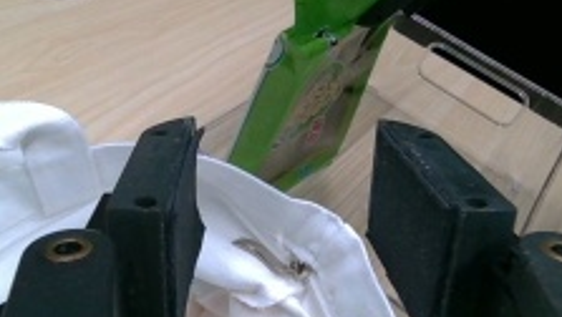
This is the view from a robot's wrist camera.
farther object (the packet near 318,84 | pixel 36,217) ... the packet near 318,84
pixel 124,235 ↔ the packet near 318,84 distance ... 19.3 cm
direct distance pixel 346,122–pixel 36,217 ... 19.1 cm
closest to lens, pixel 124,235 or pixel 283,74 ... pixel 124,235
pixel 8,132 distance to camera ... 17.7 cm
closer: pixel 338,159 or pixel 250,31 ... pixel 338,159
camera-to-pixel 346,122 distance ... 33.6 cm
